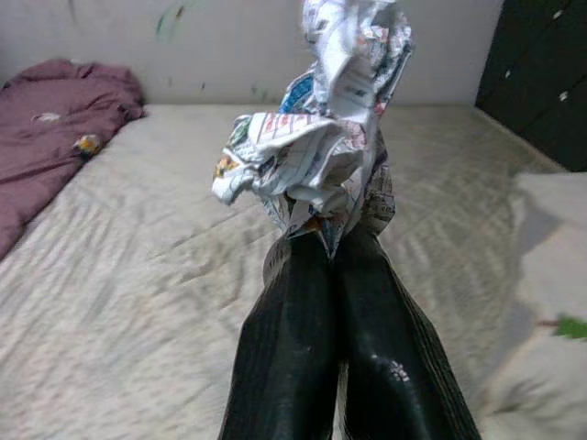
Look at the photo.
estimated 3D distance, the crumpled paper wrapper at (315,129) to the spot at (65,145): 108.3 cm
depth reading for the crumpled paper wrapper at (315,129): 7.2 cm
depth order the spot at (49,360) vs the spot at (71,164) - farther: The spot at (71,164)
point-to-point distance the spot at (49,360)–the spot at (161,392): 17.1 cm
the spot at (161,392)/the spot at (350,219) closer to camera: The spot at (350,219)
